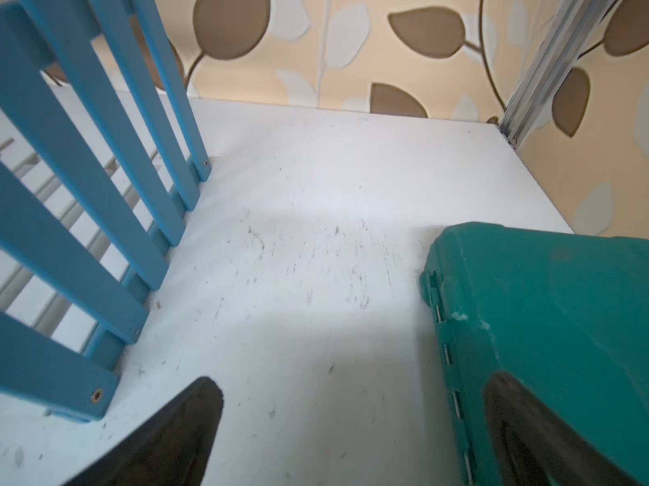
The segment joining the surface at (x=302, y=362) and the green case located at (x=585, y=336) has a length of 16.4 centimeters.
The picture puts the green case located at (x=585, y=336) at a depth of 13.9 centimeters.
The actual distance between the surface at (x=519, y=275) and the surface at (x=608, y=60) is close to 31.1 centimeters.
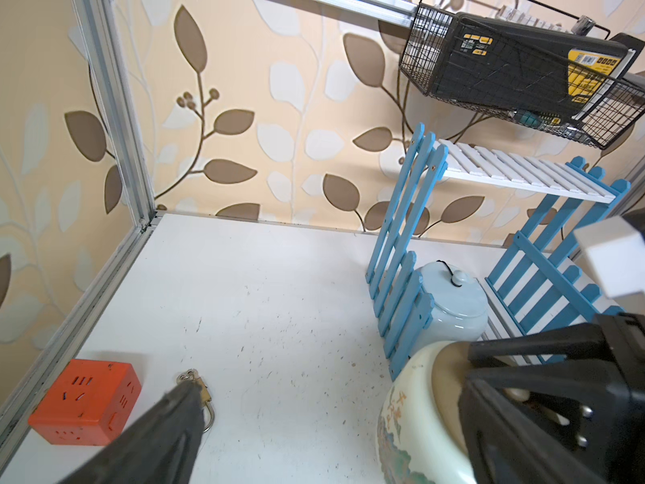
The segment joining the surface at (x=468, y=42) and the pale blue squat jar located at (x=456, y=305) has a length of 31.5 centimeters.
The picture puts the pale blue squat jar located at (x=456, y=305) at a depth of 35.3 centimeters.
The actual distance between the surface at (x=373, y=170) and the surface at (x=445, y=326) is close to 37.2 centimeters.
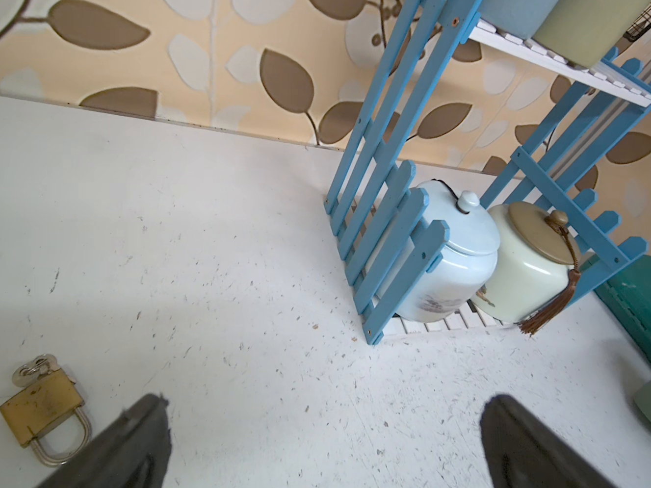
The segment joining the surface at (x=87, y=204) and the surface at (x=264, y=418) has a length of 27.7 centimeters.
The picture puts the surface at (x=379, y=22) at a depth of 48.3 centimeters.
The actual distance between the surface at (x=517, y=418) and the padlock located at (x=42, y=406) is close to 28.9 centimeters.
